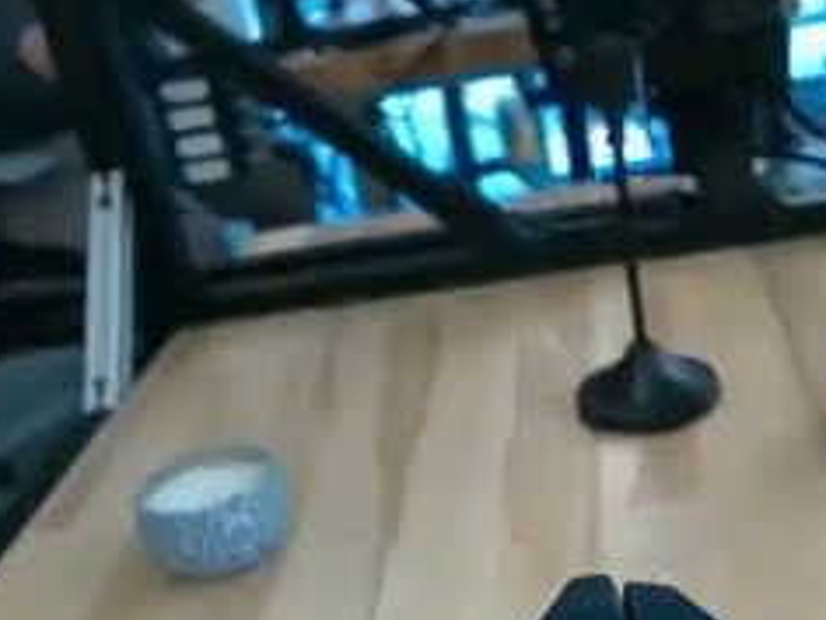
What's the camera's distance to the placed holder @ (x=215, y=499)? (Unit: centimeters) 45.8
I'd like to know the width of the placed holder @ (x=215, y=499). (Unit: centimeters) 6.0
